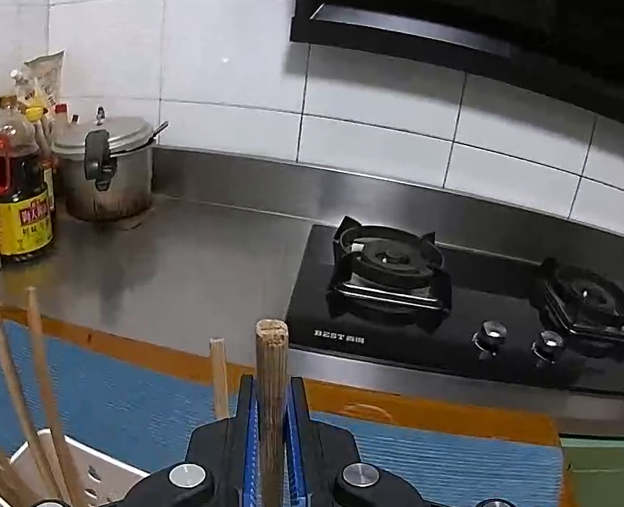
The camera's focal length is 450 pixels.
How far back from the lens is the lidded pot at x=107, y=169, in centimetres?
The distance from the camera to the lidded pot at x=107, y=169 is 70.6 cm.
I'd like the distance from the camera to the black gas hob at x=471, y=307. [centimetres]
Relative to the camera, the black gas hob at x=471, y=307 sits at a depth of 75.1 cm.
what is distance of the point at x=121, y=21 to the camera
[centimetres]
The point at x=121, y=21 appears at a camera distance of 85.9 cm.
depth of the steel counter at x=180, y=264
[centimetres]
The camera is separated from the steel counter at x=180, y=264 by 74.5 cm.
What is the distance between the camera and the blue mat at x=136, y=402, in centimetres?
In camera coordinates, the blue mat at x=136, y=402 has a depth of 41.8 cm.
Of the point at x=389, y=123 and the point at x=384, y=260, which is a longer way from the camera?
In terms of distance to the camera, between the point at x=389, y=123 and the point at x=384, y=260 the larger belongs to the point at x=389, y=123.
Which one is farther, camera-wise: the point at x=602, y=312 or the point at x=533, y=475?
From the camera's viewpoint, the farther of the point at x=602, y=312 and the point at x=533, y=475 is the point at x=602, y=312.
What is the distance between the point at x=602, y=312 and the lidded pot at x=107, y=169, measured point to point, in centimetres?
A straight line from the point at x=602, y=312 to the lidded pot at x=107, y=169 would be 93.7 cm long.
